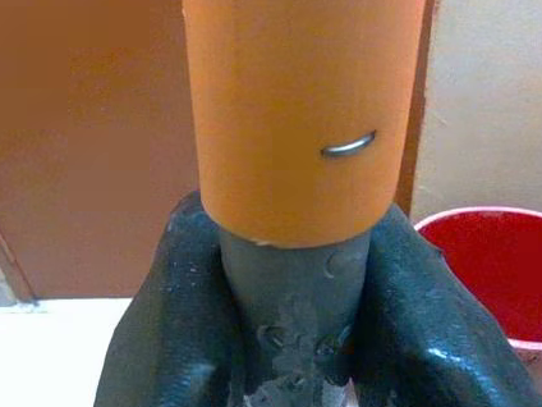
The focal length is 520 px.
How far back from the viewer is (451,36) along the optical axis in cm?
72.0

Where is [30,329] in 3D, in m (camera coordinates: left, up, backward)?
(0.492, -0.258, -1.038)

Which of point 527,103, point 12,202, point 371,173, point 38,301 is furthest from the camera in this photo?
point 38,301

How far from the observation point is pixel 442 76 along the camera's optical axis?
2.483 feet

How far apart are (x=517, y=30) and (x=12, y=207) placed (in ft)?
2.87

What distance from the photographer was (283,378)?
0.08 metres

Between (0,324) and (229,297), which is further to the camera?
(0,324)

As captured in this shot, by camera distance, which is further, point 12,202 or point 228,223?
point 12,202

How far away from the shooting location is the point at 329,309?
6.7 centimetres

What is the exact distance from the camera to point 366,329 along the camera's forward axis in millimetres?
71

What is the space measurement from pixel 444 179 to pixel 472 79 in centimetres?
17.7

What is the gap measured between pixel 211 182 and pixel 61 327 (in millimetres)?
1094

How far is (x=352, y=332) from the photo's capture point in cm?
7.5

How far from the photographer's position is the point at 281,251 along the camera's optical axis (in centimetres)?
6.0

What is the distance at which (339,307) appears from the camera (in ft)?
0.22

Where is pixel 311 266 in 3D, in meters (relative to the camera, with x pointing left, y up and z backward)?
(-0.005, -0.007, -0.062)

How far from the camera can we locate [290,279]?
63 mm

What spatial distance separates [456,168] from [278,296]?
84.6 cm

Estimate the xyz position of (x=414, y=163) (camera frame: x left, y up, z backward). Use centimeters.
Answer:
(-23.1, 6.5, -85.2)

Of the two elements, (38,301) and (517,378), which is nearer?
(517,378)

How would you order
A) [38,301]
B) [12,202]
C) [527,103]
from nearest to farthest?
[527,103] < [12,202] < [38,301]
